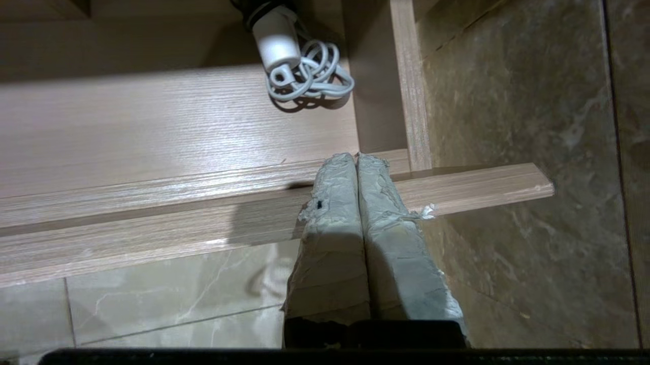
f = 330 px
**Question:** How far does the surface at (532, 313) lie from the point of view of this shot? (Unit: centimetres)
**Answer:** 29.9 cm

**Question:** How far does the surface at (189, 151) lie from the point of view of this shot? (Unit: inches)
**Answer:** 12.4 in

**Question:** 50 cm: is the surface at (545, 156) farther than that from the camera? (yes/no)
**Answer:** No

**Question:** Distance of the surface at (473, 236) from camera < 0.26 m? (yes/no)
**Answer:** No

